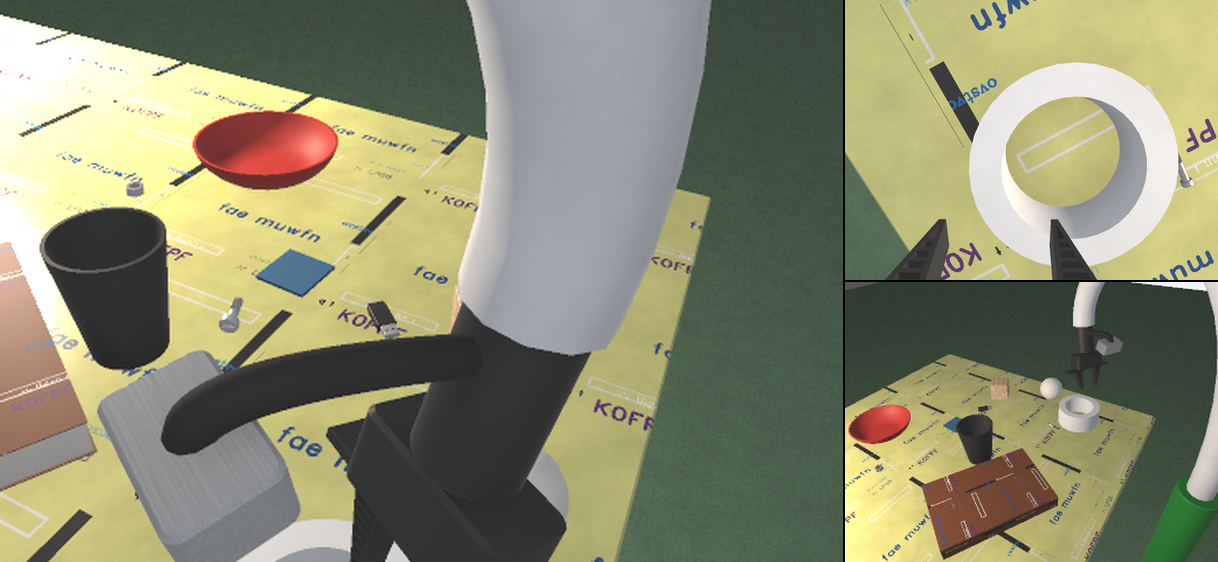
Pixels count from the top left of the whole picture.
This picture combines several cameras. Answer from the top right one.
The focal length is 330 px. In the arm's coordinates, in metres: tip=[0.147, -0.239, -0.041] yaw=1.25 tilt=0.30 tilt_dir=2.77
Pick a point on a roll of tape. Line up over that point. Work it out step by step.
Roll of tape: at (1116, 203)
Where the gripper would land: (1003, 199)
Gap right in the image ≈ 0.065 m
Gap up in the image ≈ -0.009 m
Image right, in the arm's axes = (cos(yaw), sin(yaw)) = (cos(1.25), sin(1.25)) = (0.315, 0.949)
Image up, in the arm's axes = (-sin(yaw), cos(yaw)) = (-0.949, 0.315)
Move = gap right · image right + gap up · image up = 0.065 · (0.315, 0.949) + (-0.009) · (-0.949, 0.315) = (0.029, 0.059) m
Goal = tip + move = (0.147, -0.239) + (0.029, 0.059) = (0.176, -0.180) m
Distance to move = √(0.029² + 0.059²) = 0.066 m
Lined up already (within 0.02 m)? 0.066 ≥ 0.02, so no
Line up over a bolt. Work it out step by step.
Bolt: at (1184, 175)
Where the gripper would land: (1003, 199)
Gap right in the image ≈ 0.116 m
Gap up in the image ≈ 0.002 m
Image right, in the arm's axes = (cos(yaw), sin(yaw)) = (cos(1.25), sin(1.25)) = (0.315, 0.949)
Image up, in the arm's axes = (-sin(yaw), cos(yaw)) = (-0.949, 0.315)
Move = gap right · image right + gap up · image up = 0.116 · (0.315, 0.949) + 0.002 · (-0.949, 0.315) = (0.035, 0.111) m
Goal = tip + move = (0.147, -0.239) + (0.035, 0.111) = (0.182, -0.128) m
Distance to move = √(0.035² + 0.111²) = 0.116 m
Lined up already (within 0.02 m)? 0.116 ≥ 0.02, so no
